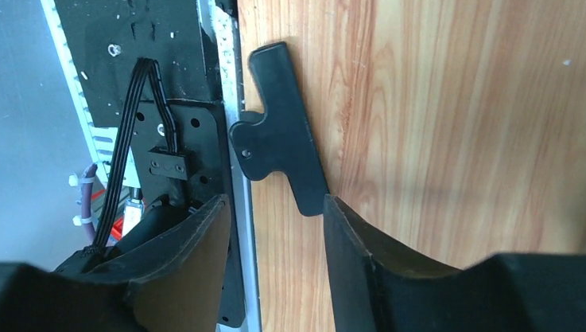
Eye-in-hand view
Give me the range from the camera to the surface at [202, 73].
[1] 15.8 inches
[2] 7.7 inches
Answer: 2
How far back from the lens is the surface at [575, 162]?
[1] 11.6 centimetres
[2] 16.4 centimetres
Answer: 2
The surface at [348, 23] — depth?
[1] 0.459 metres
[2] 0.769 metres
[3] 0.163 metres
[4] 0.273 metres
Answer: 3
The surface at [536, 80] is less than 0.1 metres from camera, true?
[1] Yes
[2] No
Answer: 2
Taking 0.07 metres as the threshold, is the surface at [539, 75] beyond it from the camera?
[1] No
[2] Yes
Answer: 2
